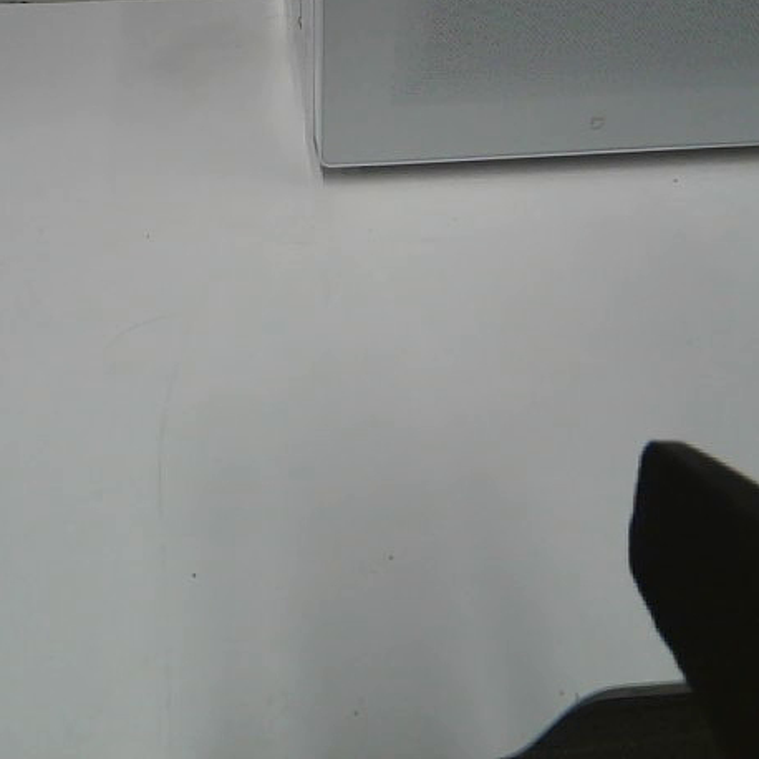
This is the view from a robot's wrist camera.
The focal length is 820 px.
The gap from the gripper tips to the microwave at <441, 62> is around 41.6 cm.
